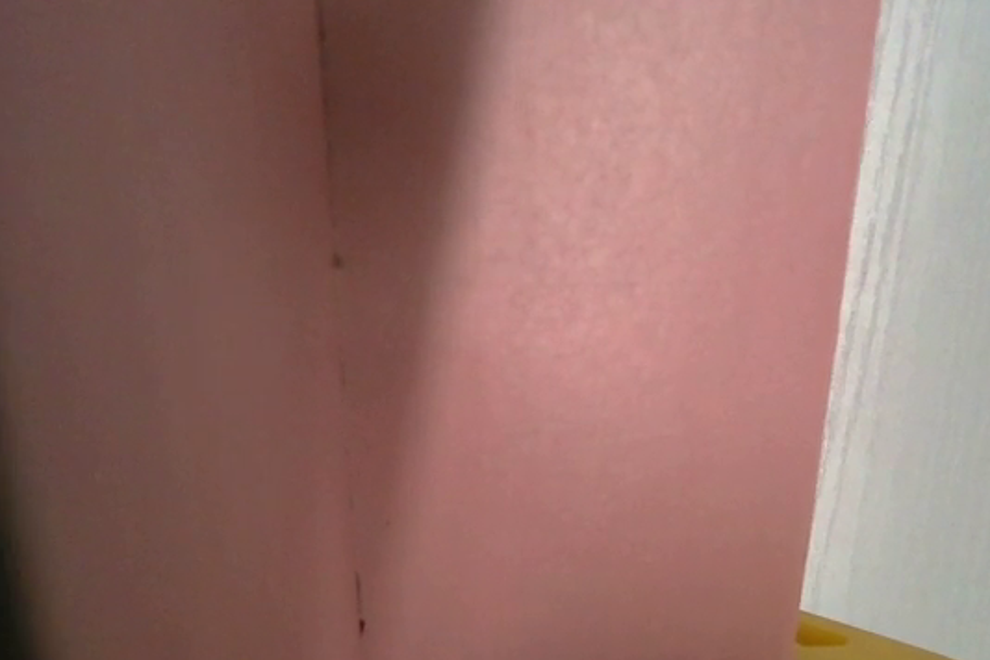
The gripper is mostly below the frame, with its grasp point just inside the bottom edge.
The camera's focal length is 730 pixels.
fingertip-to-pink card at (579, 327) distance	5.0cm.
